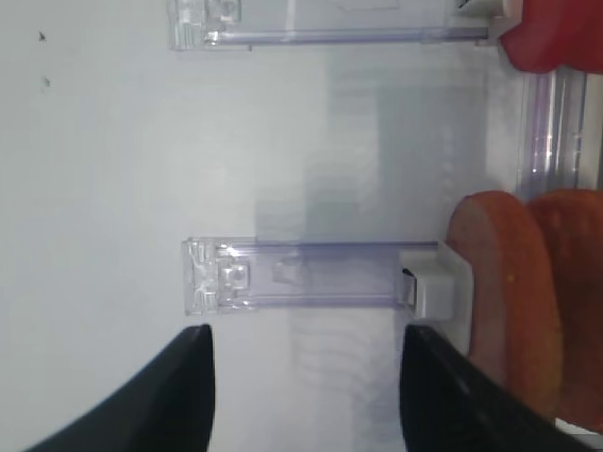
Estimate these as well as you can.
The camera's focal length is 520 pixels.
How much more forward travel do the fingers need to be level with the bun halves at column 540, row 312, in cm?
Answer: Approximately 3.9 cm.
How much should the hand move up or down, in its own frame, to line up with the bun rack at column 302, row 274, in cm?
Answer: 4.9 cm down.
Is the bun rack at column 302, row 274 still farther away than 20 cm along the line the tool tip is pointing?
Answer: No.
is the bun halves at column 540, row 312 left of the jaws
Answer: No.
